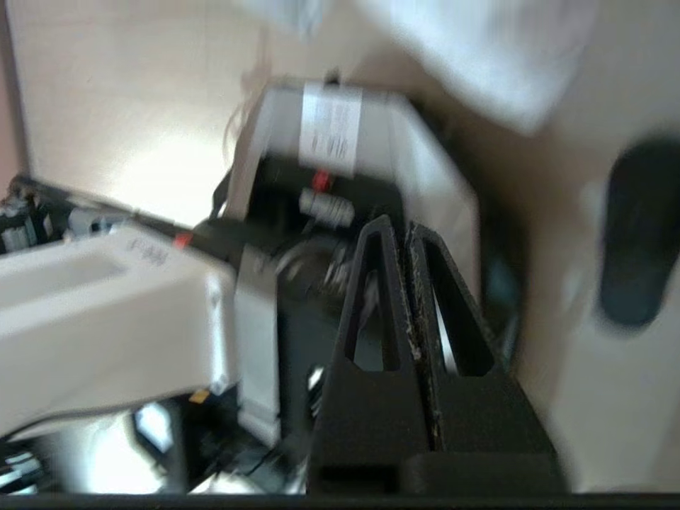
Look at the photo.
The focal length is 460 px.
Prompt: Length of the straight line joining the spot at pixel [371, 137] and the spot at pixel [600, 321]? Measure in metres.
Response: About 0.459 metres

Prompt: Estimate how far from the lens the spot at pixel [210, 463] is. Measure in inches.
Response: About 21.0 inches

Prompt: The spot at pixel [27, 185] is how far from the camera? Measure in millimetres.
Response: About 679 millimetres

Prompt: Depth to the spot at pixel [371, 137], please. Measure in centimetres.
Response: About 59.3 centimetres

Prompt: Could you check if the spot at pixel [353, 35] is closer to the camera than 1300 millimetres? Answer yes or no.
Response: Yes

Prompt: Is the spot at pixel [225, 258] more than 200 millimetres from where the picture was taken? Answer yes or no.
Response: Yes

